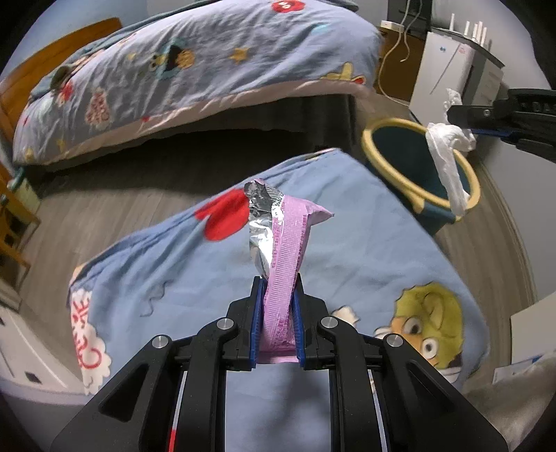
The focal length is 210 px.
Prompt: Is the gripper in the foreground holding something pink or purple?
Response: Yes, it is holding a pinkish-purple wrapper.

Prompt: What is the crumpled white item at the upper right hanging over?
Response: The open round bin

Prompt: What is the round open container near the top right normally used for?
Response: It is normally used for holding trash or other loose items.

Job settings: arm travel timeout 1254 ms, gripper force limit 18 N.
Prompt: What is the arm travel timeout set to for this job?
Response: 1254 ms

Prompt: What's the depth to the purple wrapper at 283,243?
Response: 10.8 cm

